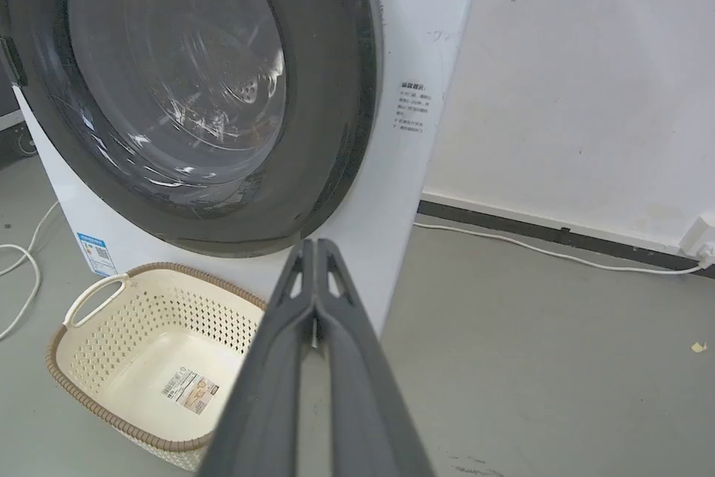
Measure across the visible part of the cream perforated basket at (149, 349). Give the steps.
Real size ≈ 26.0 cm
Edges: (115, 427), (186, 267)
Size in pixels = √((186 - 115)² + (427 - 267)²) = 175 px
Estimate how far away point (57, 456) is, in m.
0.513
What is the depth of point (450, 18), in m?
0.295
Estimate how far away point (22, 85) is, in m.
0.470
